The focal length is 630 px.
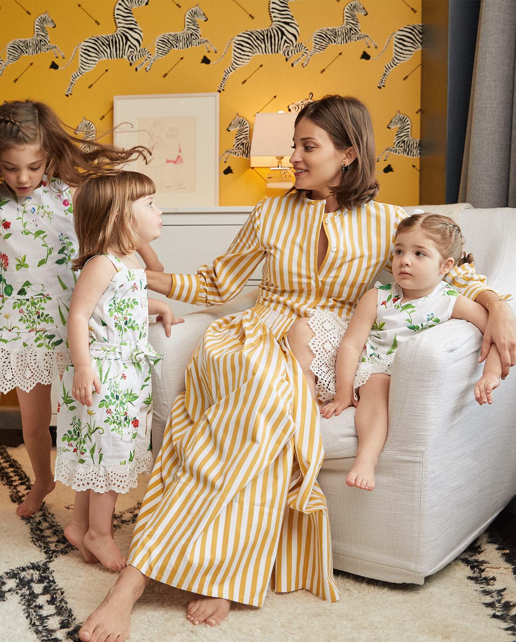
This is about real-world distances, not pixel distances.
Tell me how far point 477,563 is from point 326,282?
28.4 inches

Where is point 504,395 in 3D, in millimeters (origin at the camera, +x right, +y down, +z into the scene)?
(562, 171, 1438)

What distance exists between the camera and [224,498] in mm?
1174

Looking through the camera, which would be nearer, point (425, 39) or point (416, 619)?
point (416, 619)

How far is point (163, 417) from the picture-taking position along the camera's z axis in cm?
148

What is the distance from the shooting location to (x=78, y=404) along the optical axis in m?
1.37

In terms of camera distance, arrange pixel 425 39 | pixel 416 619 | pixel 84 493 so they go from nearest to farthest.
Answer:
pixel 416 619, pixel 84 493, pixel 425 39

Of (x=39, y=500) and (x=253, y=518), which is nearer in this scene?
(x=253, y=518)

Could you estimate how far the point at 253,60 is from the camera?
3049mm

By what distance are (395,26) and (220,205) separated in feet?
3.84

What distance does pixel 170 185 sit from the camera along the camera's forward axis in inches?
121

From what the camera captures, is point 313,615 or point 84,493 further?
point 84,493

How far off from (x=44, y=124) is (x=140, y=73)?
5.79 ft

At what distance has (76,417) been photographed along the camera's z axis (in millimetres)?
1363

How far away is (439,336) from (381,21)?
229cm

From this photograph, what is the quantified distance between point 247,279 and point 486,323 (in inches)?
26.9

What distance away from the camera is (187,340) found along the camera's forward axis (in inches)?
60.4

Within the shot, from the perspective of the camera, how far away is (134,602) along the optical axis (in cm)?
114

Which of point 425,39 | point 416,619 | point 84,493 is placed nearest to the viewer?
point 416,619

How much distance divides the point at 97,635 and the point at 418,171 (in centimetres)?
250

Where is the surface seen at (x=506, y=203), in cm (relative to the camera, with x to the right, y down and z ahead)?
(80, -38, 205)

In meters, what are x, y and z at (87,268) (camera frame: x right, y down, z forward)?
(-0.36, -0.11, 1.34)

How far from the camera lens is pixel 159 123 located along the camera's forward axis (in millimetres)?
3078
